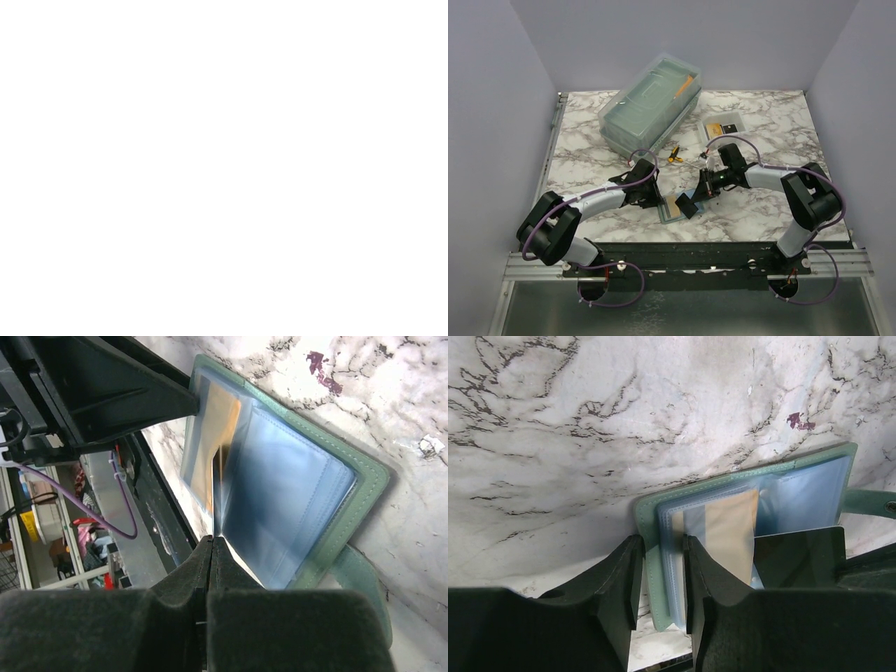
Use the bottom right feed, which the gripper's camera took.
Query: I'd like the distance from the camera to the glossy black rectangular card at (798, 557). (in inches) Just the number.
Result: 6.8
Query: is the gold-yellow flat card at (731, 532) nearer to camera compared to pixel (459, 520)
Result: No.
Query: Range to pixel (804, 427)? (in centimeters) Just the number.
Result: 16.5
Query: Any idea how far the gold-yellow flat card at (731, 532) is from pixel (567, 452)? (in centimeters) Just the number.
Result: 10.0
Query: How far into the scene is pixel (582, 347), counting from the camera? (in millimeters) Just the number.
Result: 97
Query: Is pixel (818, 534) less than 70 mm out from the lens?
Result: No.
